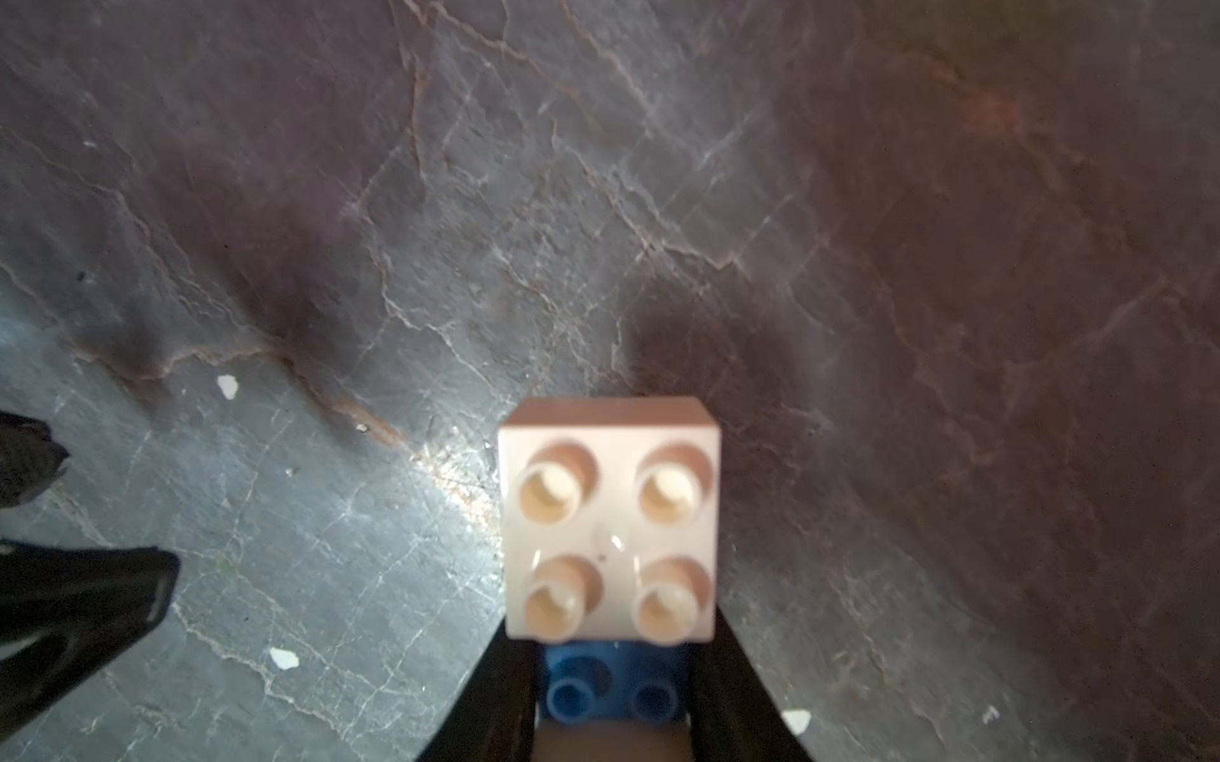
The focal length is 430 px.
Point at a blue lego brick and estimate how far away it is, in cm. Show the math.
Location: (603, 678)
Edges: (540, 681), (688, 684)
Apparent span = sqrt((688 - 540)^2 + (684 - 681)^2) = 148 px
Real span ≈ 2.7 cm
Depth = focal length * real span / apparent span = 430 * 2.7 / 148 = 7.8 cm
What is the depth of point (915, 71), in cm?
10.6
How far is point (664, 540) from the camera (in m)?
0.064
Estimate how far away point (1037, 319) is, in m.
0.114
